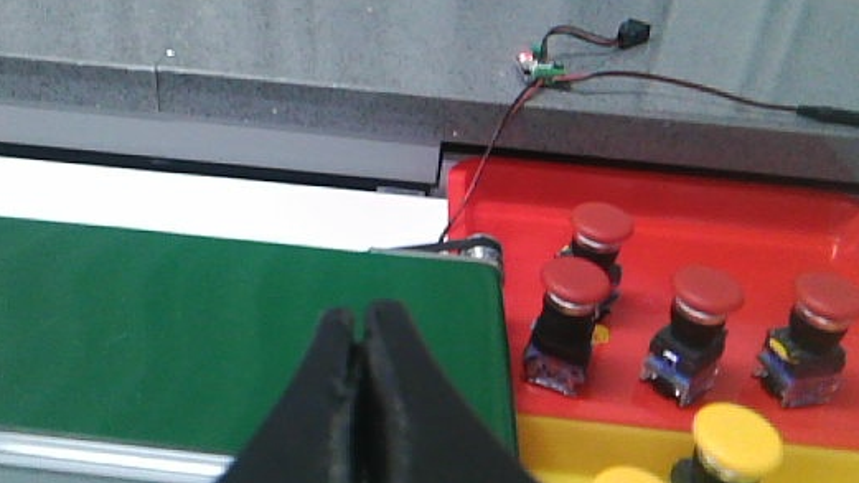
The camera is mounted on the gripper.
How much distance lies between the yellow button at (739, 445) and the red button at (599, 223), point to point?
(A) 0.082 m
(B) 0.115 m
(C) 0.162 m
C

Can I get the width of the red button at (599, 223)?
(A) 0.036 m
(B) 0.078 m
A

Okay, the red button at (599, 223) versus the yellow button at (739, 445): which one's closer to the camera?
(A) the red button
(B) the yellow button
B

